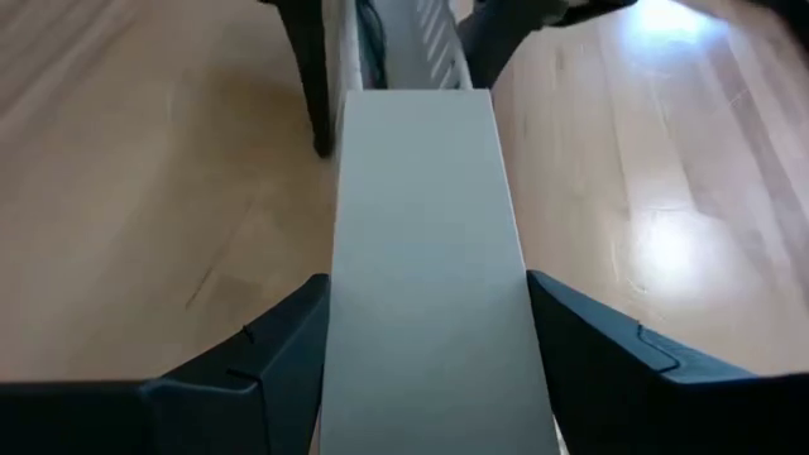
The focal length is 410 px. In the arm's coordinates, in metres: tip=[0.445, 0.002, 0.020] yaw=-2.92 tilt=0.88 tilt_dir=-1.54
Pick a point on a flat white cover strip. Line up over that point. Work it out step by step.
Flat white cover strip: pixel (424, 253)
Where the gripper would land: (443, 298)
Offset right in the picture ≈ -0.008 m
Offset up in the picture ≈ 0.007 m
Picture right, in the arm's axes = (cos(yaw), sin(yaw)) = (cos(-2.92), sin(-2.92)) = (-0.976, -0.220)
Picture up, in the arm's axes = (-sin(yaw), cos(yaw)) = (0.220, -0.976)
Move = offset right * picture right + offset up * picture up = -0.008 * (-0.976, -0.220) + 0.007 * (0.220, -0.976) = (0.009, -0.005) m
Target = tip + move = (0.445, 0.002) + (0.009, -0.005) = (0.454, -0.003) m
Distance to move = sqrt(0.009^2 + (-0.005)^2) = 0.010 m
Already lined up (within 0.02 m)? 0.010 < 0.02, so yes
